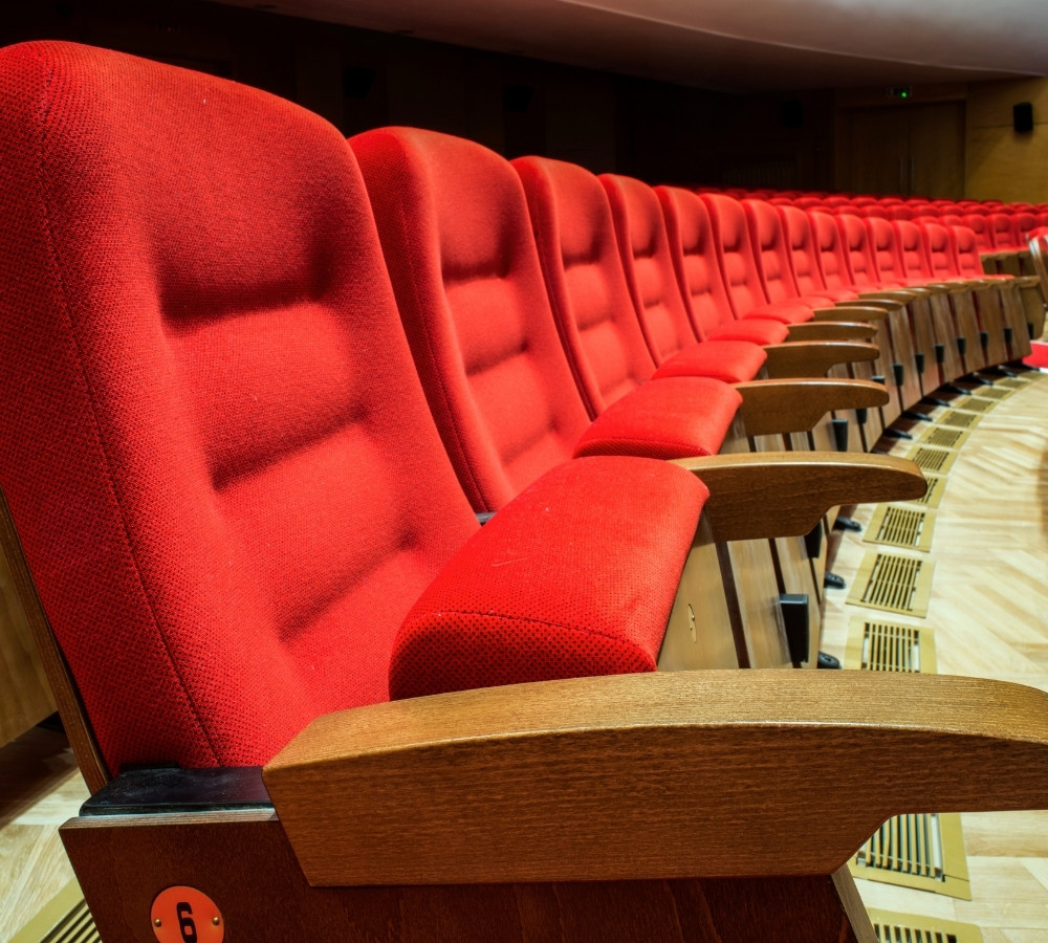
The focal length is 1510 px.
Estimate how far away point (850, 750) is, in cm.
140.9
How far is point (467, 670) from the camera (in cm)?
159.9
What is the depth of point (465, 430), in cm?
237.2
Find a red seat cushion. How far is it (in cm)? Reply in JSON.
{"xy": [557, 584], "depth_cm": 161.4}
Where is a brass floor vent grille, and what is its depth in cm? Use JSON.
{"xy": [917, 854], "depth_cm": 240.0}
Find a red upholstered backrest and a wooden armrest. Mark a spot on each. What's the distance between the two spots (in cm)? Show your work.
Red upholstered backrest: pixel (473, 307), depth ≈ 264.8 cm
Wooden armrest: pixel (795, 489), depth ≈ 209.5 cm
Gap in the image plane ≈ 56.3 cm
Depth gap = 264.8 - 209.5 = 55.3 cm
Distance = sqrt(gap in the image plane^2 + depth gap^2) = sqrt(56.3^2 + 55.3^2) = 78.9 cm
